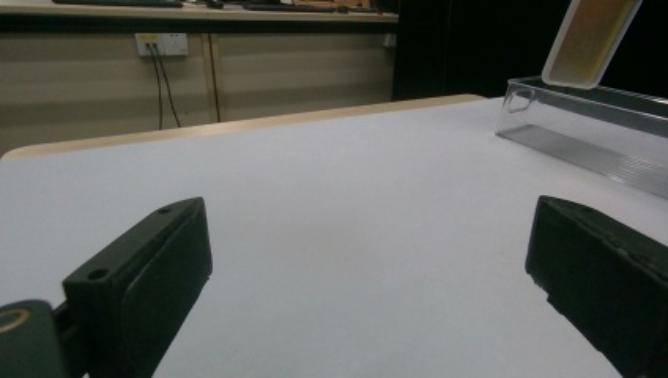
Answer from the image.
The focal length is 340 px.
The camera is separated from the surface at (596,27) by 372 millimeters.
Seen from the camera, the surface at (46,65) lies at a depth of 1104 millimeters.
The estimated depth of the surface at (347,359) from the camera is 171 millimeters.
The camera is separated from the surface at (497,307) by 205 millimeters.
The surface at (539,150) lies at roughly 426 millimeters from the camera.
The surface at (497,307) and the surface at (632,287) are 155 millimeters apart.
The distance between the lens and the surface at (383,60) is 1908 millimeters.
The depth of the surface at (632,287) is 65 millimeters.
